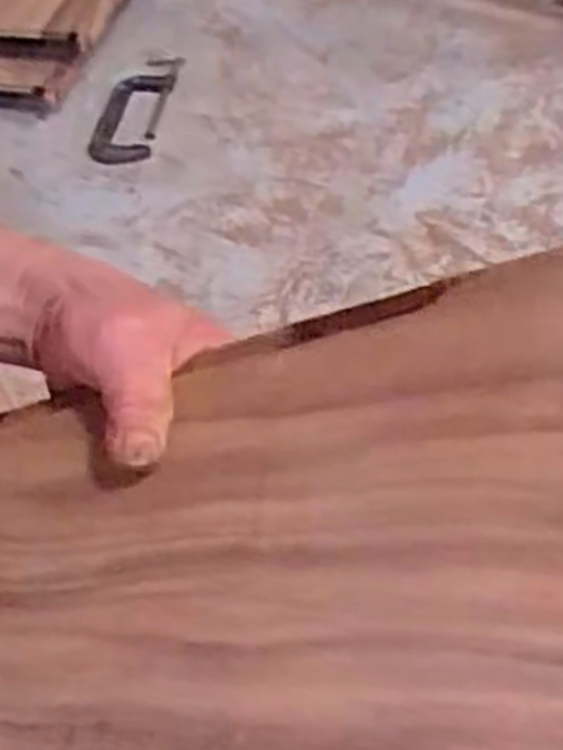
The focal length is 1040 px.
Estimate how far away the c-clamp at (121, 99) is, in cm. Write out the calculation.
Edge pixels: (152, 59), (113, 165)
Physical size ≈ 20.5 cm
Size in pixels = √((152 - 113)² + (165 - 59)²) = 113 px
Depth = focal length × physical size / size in pixels = 1040 × 20.5 / 113 = 188.7 cm
